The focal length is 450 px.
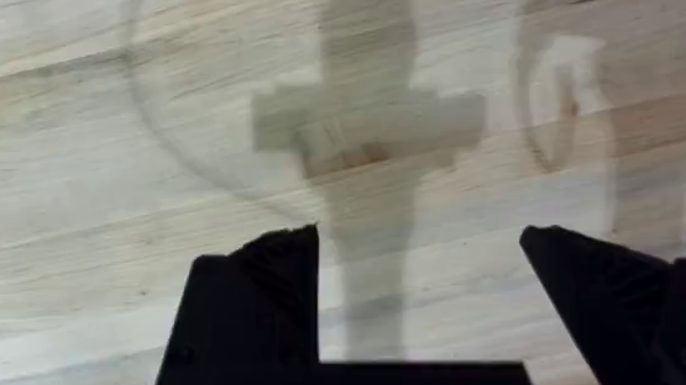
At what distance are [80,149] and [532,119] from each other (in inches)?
15.02

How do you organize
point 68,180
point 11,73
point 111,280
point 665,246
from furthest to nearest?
point 665,246 → point 111,280 → point 68,180 → point 11,73

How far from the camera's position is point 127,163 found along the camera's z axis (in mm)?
375

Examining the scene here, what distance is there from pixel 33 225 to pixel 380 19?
0.346 metres

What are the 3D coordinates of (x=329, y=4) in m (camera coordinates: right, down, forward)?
(-0.011, -0.143, 0.347)

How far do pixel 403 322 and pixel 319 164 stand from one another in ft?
0.617

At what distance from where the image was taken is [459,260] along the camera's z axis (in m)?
0.436

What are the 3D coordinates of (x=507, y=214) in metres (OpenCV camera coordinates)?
(0.151, 0.020, 0.423)

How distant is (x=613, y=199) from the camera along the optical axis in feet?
1.404

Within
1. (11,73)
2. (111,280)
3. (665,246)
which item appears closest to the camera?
(11,73)

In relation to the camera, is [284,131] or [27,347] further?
[27,347]

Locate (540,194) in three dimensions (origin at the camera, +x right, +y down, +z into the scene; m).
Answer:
(0.179, 0.002, 0.419)

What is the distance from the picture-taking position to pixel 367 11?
351 millimetres

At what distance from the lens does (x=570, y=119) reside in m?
0.397

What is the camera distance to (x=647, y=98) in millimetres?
397

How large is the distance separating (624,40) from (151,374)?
530 mm

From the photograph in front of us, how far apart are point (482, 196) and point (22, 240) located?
16.42 inches

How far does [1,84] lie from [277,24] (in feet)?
0.732

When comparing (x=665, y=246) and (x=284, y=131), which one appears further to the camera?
(x=665, y=246)

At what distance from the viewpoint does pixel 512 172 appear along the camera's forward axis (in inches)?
16.11

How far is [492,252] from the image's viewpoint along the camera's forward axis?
1.431 ft

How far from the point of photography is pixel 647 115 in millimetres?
402

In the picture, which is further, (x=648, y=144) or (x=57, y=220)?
(x=648, y=144)
